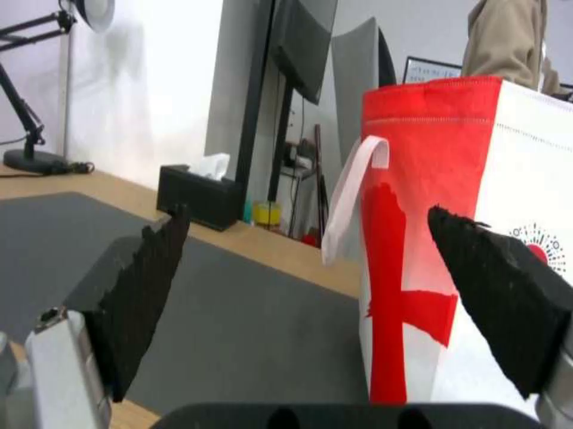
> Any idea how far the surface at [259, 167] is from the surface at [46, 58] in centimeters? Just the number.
84.2
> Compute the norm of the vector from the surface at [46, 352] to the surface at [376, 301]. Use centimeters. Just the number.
28.6
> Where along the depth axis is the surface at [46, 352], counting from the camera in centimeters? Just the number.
6.5
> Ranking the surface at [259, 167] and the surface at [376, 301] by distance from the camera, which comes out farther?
surface at [259, 167]
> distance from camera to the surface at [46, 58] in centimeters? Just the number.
103.2
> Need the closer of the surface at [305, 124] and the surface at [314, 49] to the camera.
surface at [314, 49]
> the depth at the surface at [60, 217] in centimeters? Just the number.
63.4
